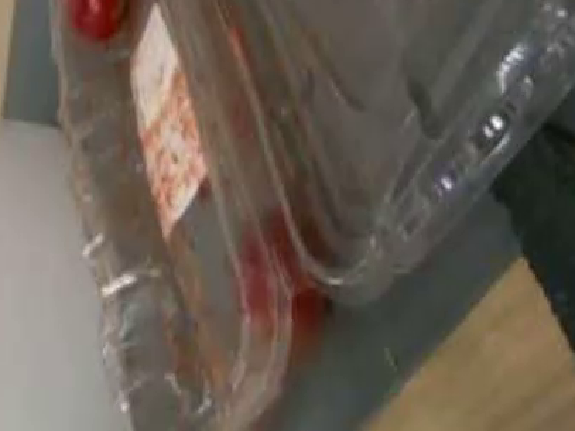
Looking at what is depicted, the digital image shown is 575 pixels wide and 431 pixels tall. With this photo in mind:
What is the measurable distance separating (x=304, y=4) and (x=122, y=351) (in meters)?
0.111

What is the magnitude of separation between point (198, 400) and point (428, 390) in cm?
7.7

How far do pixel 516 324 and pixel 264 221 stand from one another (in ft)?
0.189

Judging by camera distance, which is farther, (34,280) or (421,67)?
(34,280)

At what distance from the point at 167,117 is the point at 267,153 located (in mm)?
70

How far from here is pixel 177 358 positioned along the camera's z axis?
0.724ft

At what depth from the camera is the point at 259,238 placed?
16.9cm

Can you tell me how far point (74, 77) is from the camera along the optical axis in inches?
10.66

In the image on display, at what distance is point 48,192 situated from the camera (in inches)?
12.39

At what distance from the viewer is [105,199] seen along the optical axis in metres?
0.239

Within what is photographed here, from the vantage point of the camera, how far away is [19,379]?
0.277 m

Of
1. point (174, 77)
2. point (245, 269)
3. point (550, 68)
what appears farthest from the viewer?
point (174, 77)

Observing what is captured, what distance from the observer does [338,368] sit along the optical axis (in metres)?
0.190

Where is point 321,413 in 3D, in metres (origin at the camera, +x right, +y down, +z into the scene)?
(0.008, 0.040, 0.199)

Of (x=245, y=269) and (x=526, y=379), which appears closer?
(x=526, y=379)

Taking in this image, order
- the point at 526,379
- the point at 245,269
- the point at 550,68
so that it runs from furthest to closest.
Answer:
the point at 245,269, the point at 526,379, the point at 550,68

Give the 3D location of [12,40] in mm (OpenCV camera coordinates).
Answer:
(-242, -115, 567)

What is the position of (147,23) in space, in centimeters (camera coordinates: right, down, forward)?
(-5.2, -5.4, 24.8)

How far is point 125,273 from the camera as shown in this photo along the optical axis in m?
0.229

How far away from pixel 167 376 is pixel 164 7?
0.286ft

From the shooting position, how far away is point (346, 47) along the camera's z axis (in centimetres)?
15.1

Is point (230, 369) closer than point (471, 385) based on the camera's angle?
No
